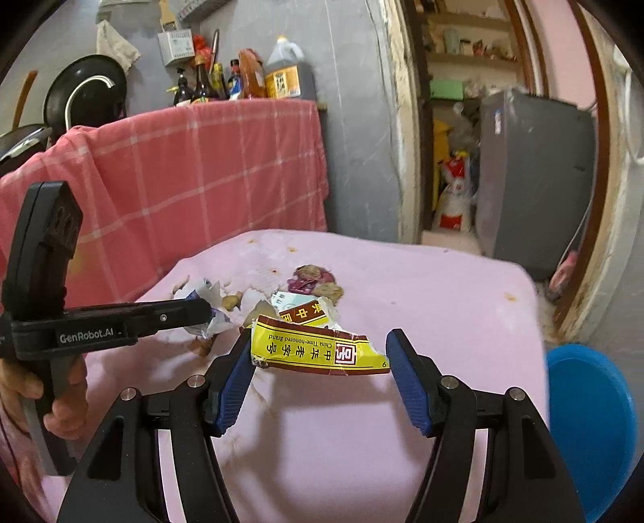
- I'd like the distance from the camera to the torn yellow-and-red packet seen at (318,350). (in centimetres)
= 10.3
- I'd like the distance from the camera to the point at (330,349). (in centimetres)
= 10.5
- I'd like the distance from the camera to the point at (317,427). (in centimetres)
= 12.1
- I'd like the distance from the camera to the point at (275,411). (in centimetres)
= 12.9
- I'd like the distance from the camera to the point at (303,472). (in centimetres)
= 9.8
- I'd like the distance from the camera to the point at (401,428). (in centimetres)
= 11.5
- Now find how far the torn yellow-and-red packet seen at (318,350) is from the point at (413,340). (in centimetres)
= 10.0
